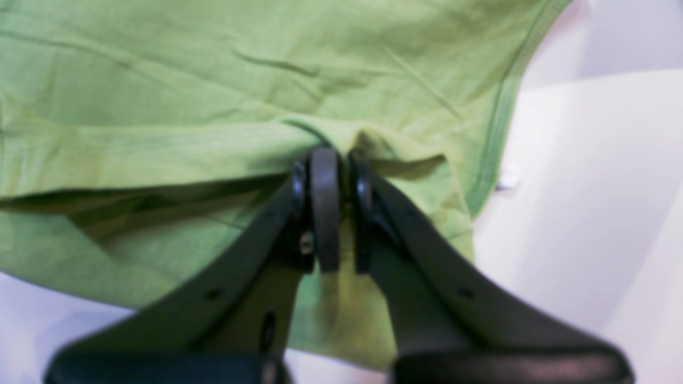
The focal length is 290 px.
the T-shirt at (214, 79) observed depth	13.3cm
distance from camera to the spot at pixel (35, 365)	12.6cm
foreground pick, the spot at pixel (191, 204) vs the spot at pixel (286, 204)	the spot at pixel (286, 204)
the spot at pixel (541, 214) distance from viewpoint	17.2cm
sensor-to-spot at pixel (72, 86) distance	12.2cm
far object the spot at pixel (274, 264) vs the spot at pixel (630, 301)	the spot at pixel (630, 301)
